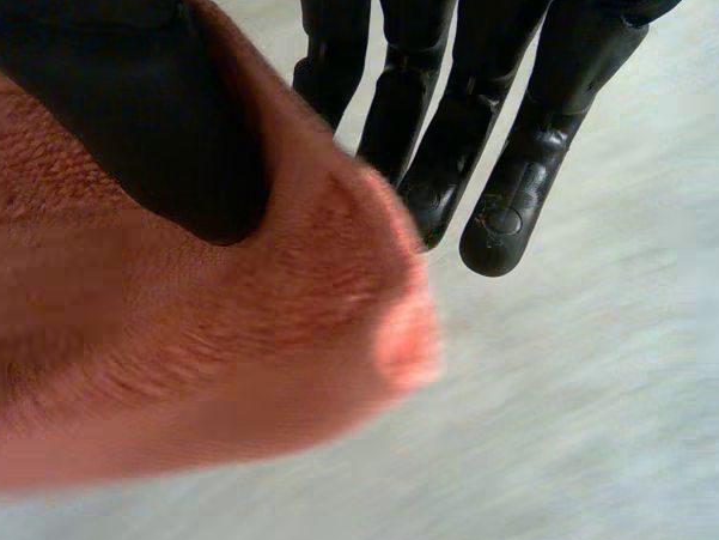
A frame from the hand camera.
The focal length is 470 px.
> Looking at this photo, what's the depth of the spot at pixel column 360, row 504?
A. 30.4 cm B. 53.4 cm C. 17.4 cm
B
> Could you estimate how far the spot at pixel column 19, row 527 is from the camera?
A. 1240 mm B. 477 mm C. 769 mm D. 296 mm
B
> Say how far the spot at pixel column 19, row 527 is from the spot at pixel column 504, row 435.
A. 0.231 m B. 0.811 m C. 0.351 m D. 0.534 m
D
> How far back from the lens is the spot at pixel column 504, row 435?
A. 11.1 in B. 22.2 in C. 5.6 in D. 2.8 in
B
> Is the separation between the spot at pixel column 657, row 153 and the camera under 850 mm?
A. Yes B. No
A
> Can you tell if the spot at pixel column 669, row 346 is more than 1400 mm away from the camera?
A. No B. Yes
A
